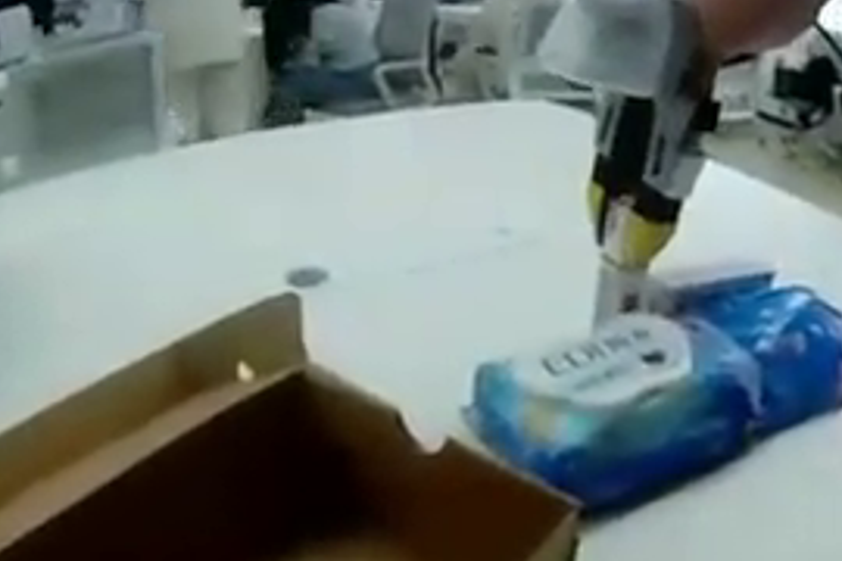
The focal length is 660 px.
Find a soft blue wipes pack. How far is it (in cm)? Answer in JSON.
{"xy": [647, 403], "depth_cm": 34.4}
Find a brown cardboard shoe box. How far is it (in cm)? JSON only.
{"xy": [216, 490], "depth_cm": 29.0}
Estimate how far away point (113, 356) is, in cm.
46.8
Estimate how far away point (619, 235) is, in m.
0.422
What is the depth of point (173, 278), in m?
0.577
